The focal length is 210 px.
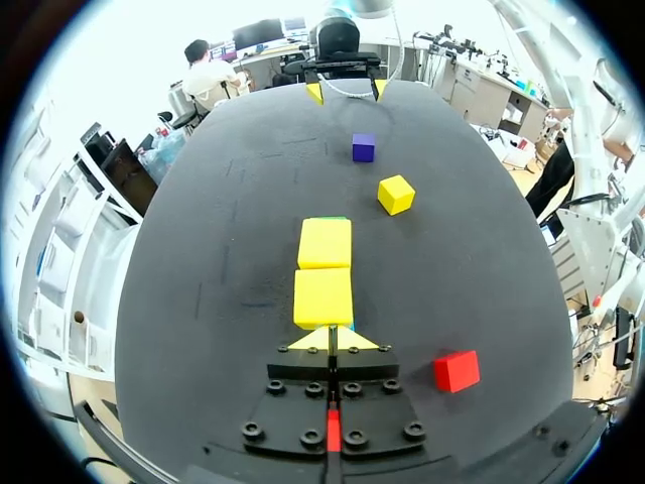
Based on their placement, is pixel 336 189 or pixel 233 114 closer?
pixel 336 189

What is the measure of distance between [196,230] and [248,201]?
8.6 centimetres

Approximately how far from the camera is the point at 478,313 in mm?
178

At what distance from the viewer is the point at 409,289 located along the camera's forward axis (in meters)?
0.198

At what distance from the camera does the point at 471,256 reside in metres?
0.210

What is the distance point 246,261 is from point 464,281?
9.46 inches

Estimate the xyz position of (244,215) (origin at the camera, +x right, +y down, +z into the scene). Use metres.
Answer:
(-0.113, -0.041, 0.255)

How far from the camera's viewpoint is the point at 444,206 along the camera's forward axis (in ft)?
0.806

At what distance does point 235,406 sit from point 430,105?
0.659m

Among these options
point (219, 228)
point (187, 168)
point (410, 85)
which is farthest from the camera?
point (410, 85)

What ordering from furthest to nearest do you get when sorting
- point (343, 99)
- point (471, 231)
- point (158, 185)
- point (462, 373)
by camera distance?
point (158, 185) > point (343, 99) > point (471, 231) > point (462, 373)

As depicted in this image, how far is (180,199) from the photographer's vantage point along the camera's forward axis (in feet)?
0.939

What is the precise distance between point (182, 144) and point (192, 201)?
1.779 metres

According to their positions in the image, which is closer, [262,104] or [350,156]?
[350,156]

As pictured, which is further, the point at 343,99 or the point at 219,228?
the point at 343,99

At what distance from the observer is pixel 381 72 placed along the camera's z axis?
0.839 feet

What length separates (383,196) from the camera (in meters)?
0.235

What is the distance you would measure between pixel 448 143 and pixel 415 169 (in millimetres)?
128

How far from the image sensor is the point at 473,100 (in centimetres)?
116.2

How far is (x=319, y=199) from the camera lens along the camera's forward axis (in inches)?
10.20

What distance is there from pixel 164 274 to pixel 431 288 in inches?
12.88

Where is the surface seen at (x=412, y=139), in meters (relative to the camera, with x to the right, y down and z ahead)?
(0.141, -0.188, 0.320)

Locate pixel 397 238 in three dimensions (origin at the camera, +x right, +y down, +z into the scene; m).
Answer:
(0.072, -0.009, 0.226)
